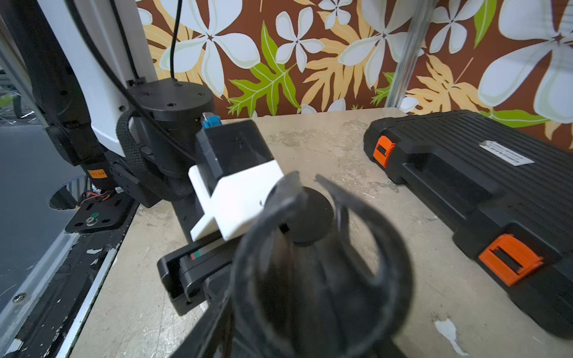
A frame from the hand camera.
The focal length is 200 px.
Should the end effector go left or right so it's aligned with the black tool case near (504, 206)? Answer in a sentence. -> To line up with the black tool case near (504, 206), the gripper must shift right.
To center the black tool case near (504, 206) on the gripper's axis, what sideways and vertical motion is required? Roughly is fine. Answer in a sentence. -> The in-plane displacement from the gripper axis to the black tool case near (504, 206) amounts to 0.26 m right and 0.05 m down.
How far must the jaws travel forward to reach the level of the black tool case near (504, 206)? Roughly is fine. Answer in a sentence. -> Only counting the approach direction, the black tool case near (504, 206) is forward of the fingertip plane by 0.14 m.
